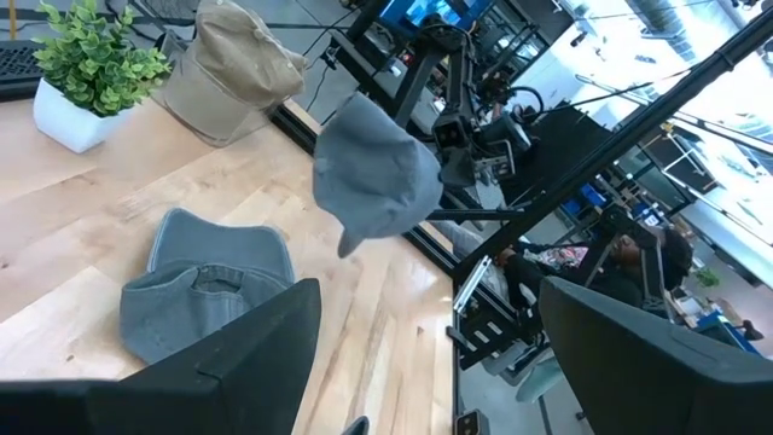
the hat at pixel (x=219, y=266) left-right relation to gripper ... left
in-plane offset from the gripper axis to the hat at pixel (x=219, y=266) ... left 217 millimeters, down 156 millimeters
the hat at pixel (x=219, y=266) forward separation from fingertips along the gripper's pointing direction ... 326 millimeters
